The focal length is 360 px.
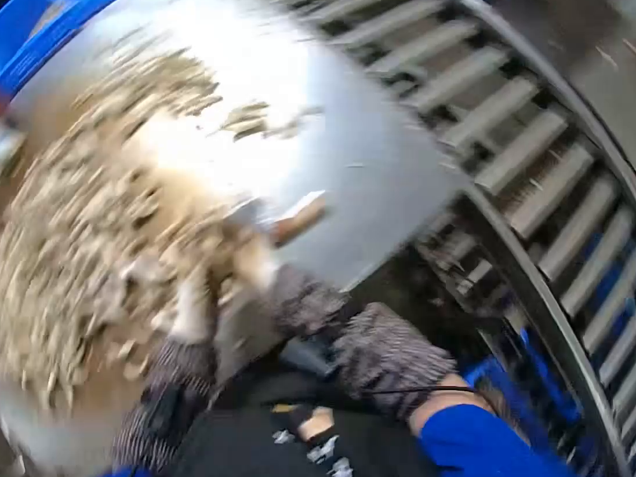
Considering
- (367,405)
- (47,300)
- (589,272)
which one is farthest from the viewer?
(589,272)

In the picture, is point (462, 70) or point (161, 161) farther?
point (462, 70)

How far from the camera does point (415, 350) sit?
1.234 ft

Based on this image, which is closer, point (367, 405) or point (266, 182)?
point (367, 405)

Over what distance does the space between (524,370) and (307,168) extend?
996mm

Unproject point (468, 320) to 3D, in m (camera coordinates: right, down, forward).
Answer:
(0.542, 0.279, 1.167)

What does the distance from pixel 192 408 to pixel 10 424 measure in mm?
694

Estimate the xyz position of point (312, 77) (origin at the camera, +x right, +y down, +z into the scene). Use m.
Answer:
(-0.008, -0.389, 0.792)

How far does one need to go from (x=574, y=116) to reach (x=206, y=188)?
3.351 feet

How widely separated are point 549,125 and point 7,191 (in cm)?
155.5

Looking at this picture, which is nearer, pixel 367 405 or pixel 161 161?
pixel 367 405

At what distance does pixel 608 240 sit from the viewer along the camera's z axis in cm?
74.3

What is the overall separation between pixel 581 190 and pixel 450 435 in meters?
0.819

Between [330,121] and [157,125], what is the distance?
38.7 cm

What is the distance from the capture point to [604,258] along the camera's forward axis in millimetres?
734

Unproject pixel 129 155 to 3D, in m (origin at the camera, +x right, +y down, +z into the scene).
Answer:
(-0.414, -0.194, 0.699)

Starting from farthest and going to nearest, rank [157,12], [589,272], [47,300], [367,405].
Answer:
[157,12] → [589,272] → [47,300] → [367,405]

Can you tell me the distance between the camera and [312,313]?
0.424 metres

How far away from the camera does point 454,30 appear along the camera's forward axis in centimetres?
85.3

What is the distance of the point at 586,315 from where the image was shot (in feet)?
2.286

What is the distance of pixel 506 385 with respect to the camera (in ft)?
3.720

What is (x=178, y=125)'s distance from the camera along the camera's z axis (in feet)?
2.366

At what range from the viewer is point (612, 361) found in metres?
0.641
